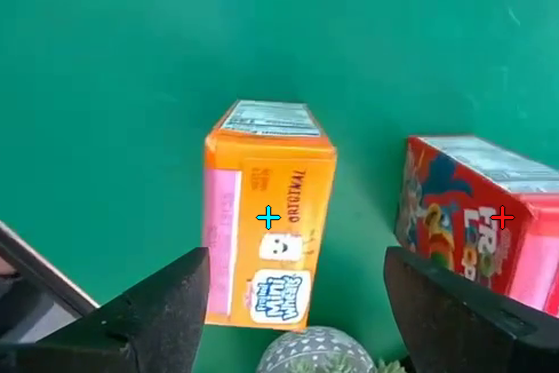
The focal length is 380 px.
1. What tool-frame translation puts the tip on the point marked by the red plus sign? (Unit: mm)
77 mm to the right, 3 mm up, 35 mm forward
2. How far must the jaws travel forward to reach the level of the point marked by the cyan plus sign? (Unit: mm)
22 mm
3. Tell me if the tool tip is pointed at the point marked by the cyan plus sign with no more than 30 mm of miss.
yep
